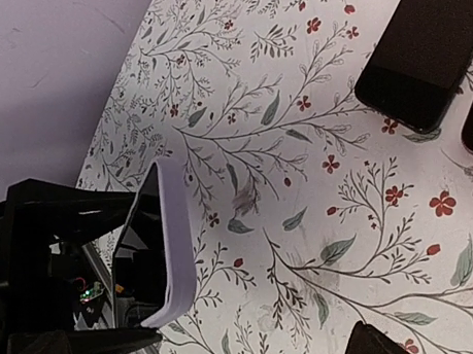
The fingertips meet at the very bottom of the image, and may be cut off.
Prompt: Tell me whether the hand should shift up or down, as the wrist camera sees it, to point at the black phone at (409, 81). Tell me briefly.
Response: Move up in the image.

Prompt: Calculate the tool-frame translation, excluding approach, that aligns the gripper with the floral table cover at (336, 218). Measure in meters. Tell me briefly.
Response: Shift 0.096 m to the right and 0.046 m down.

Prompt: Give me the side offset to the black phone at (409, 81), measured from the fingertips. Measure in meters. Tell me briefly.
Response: Close to 0.142 m to the right.

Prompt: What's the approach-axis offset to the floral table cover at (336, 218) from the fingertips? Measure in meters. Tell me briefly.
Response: 0.144 m in the pointing direction.

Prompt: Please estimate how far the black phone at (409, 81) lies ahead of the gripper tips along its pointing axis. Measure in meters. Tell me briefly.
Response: Close to 0.154 m.

